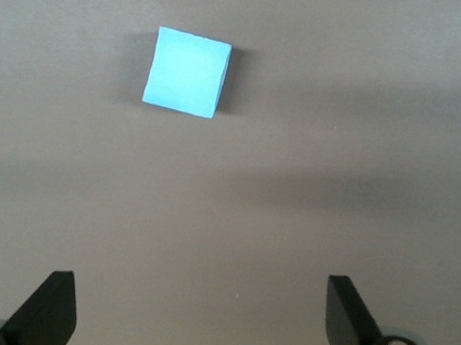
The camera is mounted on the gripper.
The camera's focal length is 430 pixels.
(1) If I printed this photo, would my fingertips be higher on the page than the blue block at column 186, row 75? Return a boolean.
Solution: False
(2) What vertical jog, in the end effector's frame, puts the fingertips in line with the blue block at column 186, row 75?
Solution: 9.6 centimetres up
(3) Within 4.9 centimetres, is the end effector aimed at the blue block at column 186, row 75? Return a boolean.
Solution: False
